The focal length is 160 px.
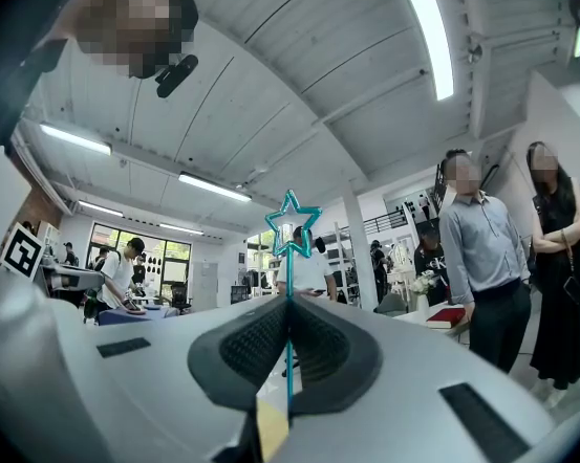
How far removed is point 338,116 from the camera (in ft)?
5.094

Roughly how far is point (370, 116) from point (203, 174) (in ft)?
8.811

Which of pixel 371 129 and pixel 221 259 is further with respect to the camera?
pixel 221 259

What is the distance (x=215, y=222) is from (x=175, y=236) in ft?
7.092

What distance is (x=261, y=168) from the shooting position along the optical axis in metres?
1.976

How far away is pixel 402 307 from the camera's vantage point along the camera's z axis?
77.95 inches

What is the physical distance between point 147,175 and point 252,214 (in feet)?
8.464

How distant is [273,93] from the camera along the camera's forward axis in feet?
4.188

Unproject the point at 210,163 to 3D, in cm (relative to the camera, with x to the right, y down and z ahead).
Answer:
(-127.3, -105.2, 222.5)

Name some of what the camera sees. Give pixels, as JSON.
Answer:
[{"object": "teal star stick", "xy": [291, 266]}]

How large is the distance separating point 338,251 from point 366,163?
1.576 m

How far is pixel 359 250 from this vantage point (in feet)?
8.602

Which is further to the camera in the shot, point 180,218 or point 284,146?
point 180,218

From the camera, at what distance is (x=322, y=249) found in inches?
97.21

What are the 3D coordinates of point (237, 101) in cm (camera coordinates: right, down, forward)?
(-57.0, -137.4, 132.0)

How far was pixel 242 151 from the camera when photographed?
6.716 ft

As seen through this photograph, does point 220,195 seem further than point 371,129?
Yes

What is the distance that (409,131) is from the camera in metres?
1.648
